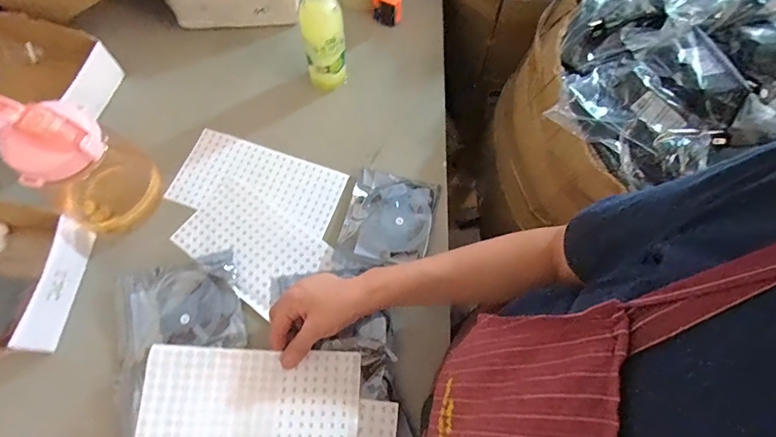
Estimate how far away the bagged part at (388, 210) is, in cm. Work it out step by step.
Endpoints: (399, 176), (377, 263)
Actual span ~ 12.5 cm
Span in pixels = sqrt((399 - 377)**2 + (263 - 176)**2) = 90 px
Focal length ~ 410 px
Distance = focal length * actual span / span in pixels = 410 * 12.5 / 90 = 56.9 cm
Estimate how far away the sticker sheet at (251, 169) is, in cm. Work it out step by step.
Endpoints: (183, 162), (334, 213)
Actual span ~ 23.0 cm
Span in pixels = sqrt((334 - 183)**2 + (213 - 162)**2) = 159 px
Distance = focal length * actual span / span in pixels = 410 * 23.0 / 159 = 59.3 cm
